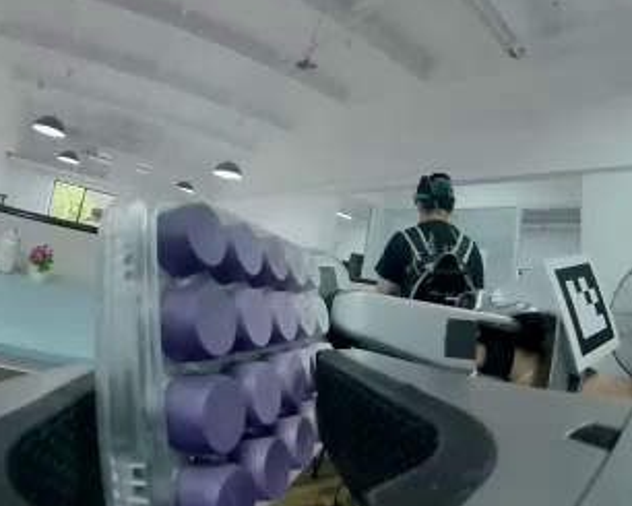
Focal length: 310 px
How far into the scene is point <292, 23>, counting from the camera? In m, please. 3.019 metres
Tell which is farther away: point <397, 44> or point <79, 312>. point <397, 44>
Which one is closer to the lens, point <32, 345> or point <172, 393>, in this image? point <172, 393>
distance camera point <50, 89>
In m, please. 3.554 metres
